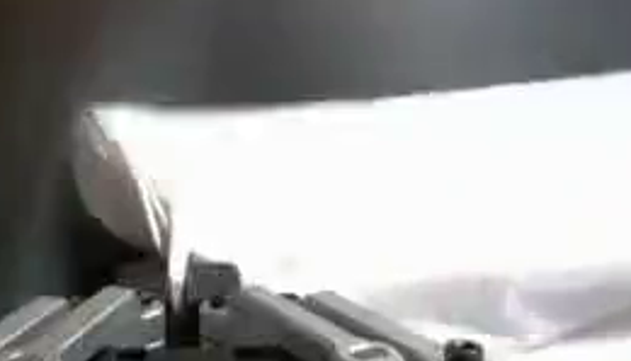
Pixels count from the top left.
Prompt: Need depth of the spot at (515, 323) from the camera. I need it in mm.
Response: 242 mm

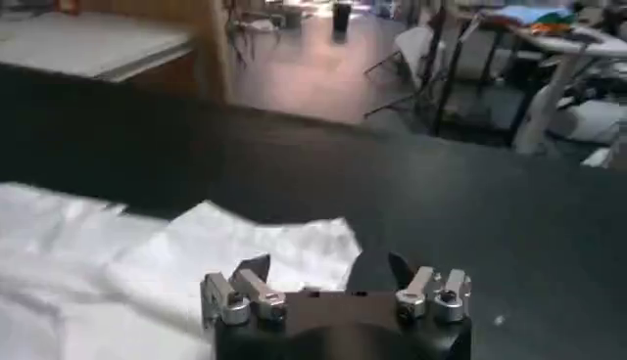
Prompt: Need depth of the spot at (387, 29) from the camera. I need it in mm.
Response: 5088 mm

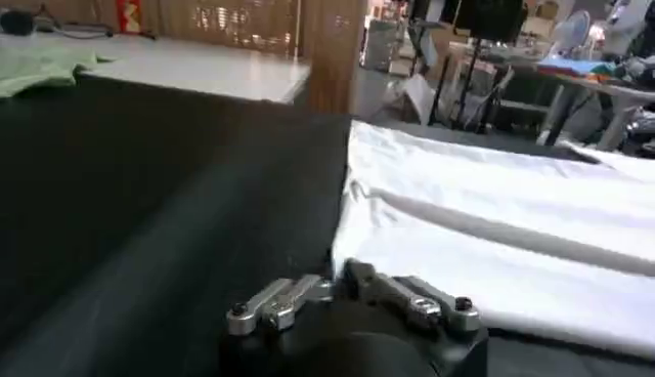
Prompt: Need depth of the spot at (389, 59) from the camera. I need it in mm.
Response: 6048 mm

